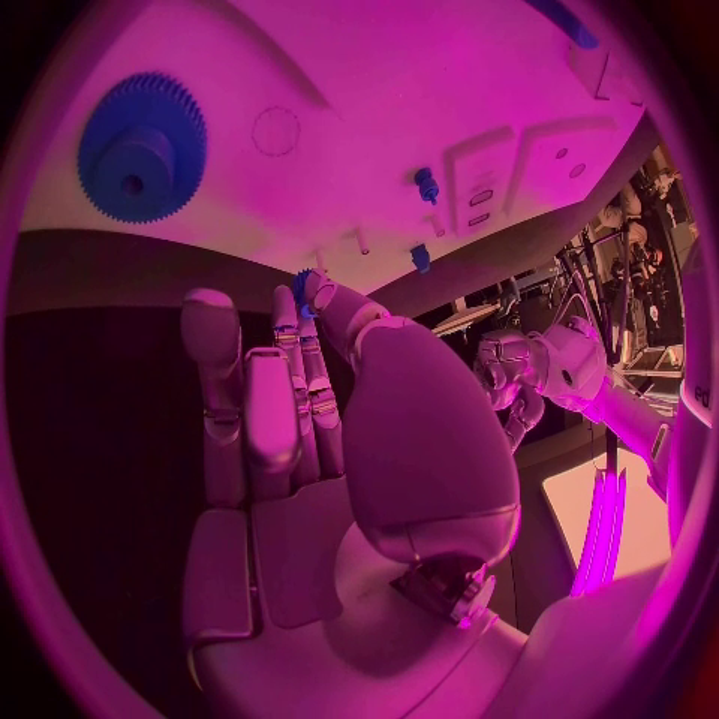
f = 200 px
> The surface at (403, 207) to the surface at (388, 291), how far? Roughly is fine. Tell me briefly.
distance from the surface at (403, 207) to the surface at (388, 291) is roughly 8 in
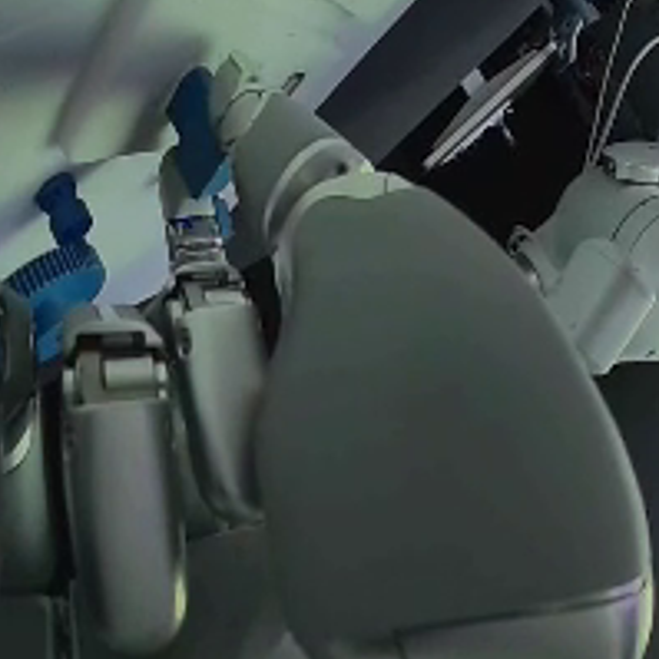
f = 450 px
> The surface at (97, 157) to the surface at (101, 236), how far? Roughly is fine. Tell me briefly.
distance from the surface at (97, 157) to the surface at (101, 236) is roughly 3 in
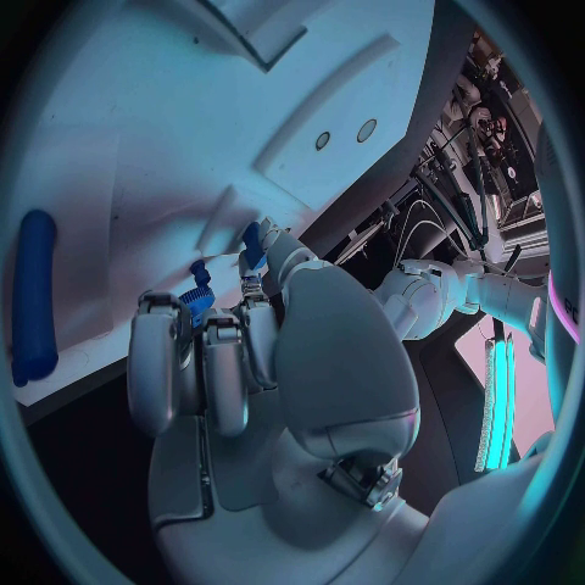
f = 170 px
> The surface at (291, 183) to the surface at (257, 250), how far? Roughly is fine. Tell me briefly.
distance from the surface at (291, 183) to the surface at (257, 250) is roughly 2 in
